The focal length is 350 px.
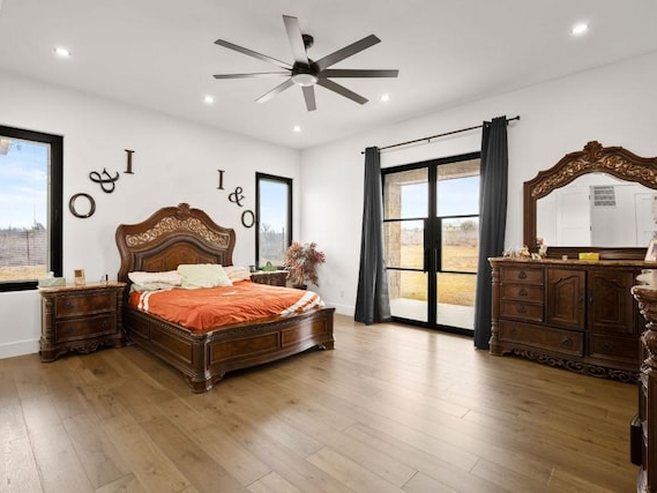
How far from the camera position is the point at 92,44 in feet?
10.4

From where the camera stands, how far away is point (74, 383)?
9.92ft

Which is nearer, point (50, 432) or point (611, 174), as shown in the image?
point (50, 432)

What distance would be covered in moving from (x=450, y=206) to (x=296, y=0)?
3315mm

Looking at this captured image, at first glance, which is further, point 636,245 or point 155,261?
point 155,261

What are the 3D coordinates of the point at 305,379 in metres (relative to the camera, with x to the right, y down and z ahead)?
(-0.22, 1.23, 3.22)

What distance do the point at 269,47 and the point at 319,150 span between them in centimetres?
329

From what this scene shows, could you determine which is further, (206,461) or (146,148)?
(146,148)

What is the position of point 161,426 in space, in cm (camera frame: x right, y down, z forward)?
(-114, 123, 234)

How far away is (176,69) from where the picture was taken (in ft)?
12.1

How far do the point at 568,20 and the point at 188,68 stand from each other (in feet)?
11.6

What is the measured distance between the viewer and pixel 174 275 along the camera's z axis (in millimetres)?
4553

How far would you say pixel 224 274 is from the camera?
16.1 ft

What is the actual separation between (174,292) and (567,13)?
4.63m

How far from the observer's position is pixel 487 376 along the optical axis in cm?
334

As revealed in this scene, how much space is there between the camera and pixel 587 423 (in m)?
2.51

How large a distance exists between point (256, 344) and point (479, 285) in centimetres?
276

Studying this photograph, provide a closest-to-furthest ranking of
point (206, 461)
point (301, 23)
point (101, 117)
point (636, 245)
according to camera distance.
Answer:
point (206, 461) < point (301, 23) < point (636, 245) < point (101, 117)

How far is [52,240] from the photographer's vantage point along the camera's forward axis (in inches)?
159

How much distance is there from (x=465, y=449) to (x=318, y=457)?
904 millimetres

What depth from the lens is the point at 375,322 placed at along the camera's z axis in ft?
18.1

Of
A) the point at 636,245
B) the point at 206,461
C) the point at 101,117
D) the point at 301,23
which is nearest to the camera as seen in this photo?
the point at 206,461

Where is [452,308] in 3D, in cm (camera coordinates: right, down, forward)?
(174, 88, 499)
